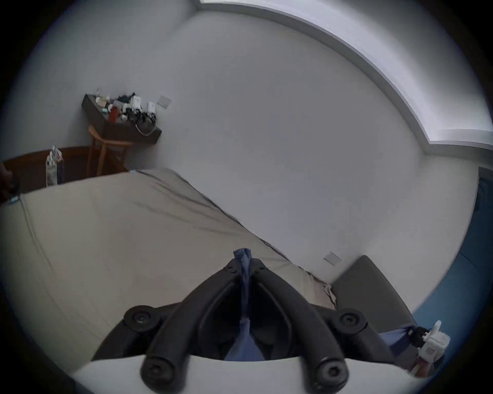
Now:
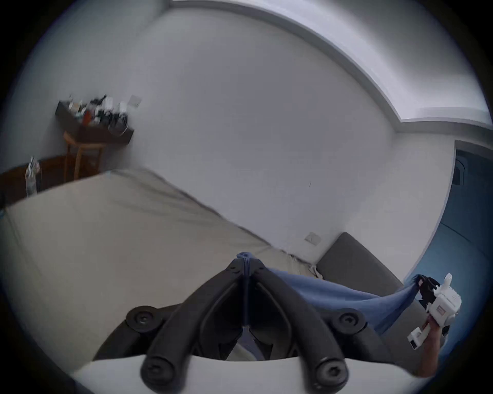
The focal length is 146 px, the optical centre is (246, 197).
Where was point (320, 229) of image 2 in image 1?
[341, 250]
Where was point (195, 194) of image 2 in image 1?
[219, 202]
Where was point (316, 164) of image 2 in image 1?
[345, 183]
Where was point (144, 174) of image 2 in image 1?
[169, 176]
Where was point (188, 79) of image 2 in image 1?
[219, 84]
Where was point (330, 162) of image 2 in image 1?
[358, 182]
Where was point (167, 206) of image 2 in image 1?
[190, 212]
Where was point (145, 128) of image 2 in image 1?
[173, 130]
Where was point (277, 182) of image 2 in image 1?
[304, 199]
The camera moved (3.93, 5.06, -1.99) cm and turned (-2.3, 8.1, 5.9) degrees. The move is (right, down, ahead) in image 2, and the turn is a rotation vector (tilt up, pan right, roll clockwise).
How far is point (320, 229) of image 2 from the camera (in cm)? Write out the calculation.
Match in image 1: (341, 250)
Lens distortion: too large to triangulate
Estimated depth ~ 127.5 cm
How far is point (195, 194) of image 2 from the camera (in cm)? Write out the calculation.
Match in image 1: (219, 202)
Lens distortion: small
Without the rotation = (219, 202) rotated by (2.3, -8.1, -5.9) degrees = (197, 200)
Disparity in y = 200 - 194 = 6 px, too small to triangulate
Estimated depth ~ 117.8 cm
